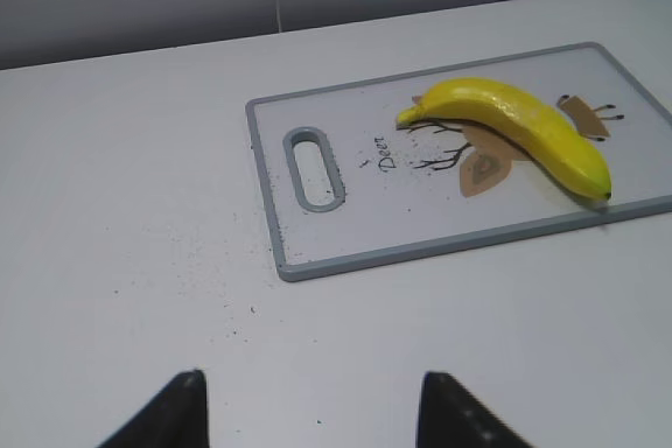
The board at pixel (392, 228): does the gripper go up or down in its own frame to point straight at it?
down
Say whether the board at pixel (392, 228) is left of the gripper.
no
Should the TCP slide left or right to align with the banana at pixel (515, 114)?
right
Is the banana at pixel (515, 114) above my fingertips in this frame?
yes
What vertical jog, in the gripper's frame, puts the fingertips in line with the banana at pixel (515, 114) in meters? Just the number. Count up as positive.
0.019
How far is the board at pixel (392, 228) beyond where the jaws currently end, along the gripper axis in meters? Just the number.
0.329
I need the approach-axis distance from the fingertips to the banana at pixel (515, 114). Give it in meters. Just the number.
0.393
